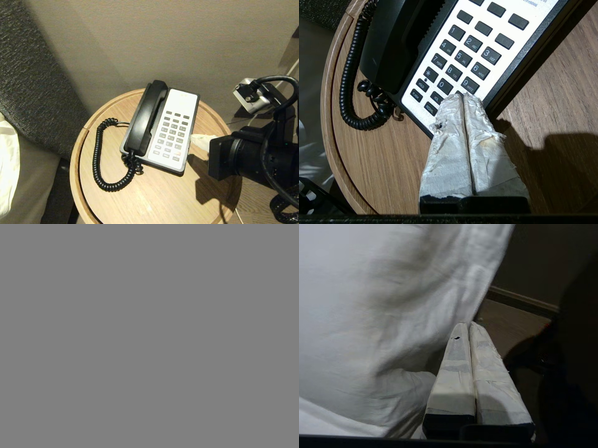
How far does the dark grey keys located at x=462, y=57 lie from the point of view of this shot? 17.7 cm
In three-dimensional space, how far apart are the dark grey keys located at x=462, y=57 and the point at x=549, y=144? 11.0 cm
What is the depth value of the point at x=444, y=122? 9.3 cm
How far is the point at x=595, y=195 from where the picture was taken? 16.2 cm
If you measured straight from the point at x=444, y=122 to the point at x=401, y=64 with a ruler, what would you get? 12.5 cm
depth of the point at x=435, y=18 19.0 cm
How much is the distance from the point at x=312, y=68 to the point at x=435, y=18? 42.2 cm
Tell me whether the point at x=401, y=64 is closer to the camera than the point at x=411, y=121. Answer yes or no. Yes
